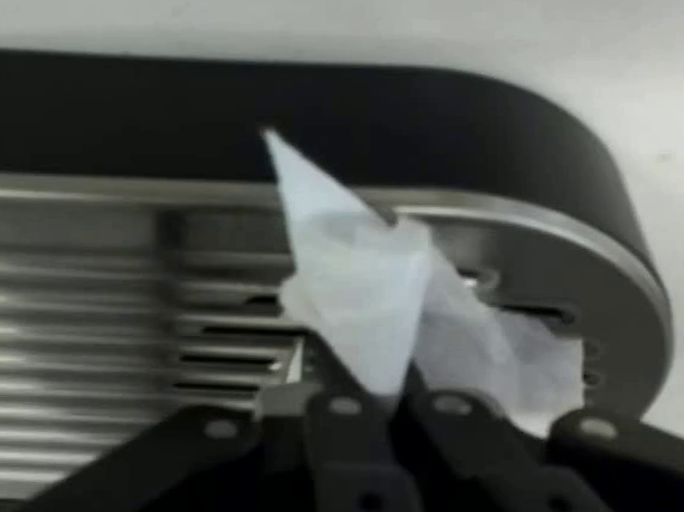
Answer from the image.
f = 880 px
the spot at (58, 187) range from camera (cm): 14.6
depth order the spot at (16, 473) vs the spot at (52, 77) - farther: spot at (16, 473)
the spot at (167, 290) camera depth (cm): 16.8
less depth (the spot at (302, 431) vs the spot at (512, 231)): spot at (302, 431)
